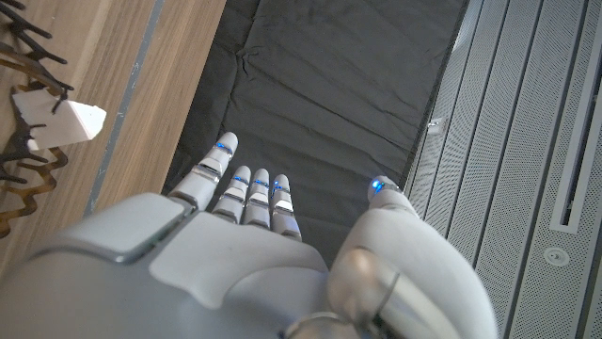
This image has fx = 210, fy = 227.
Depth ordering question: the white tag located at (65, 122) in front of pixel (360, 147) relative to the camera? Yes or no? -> yes
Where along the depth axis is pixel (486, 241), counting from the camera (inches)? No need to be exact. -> 46 in
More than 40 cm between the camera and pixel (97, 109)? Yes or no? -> no
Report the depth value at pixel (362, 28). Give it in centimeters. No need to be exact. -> 78 cm
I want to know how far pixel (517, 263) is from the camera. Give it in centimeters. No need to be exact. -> 102 cm
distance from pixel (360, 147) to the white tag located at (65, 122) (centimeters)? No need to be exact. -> 79 cm
